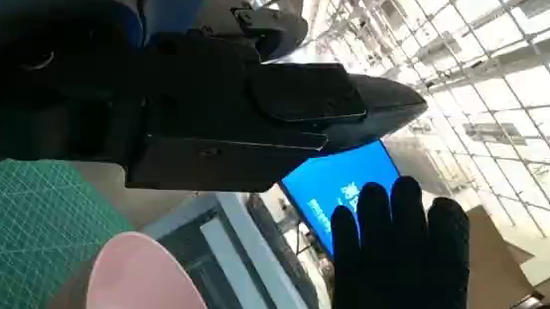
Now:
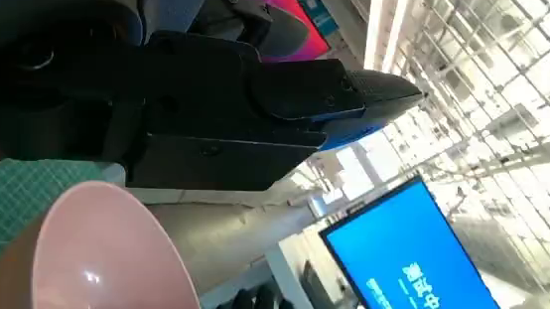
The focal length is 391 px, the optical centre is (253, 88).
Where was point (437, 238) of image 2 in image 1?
[373, 160]
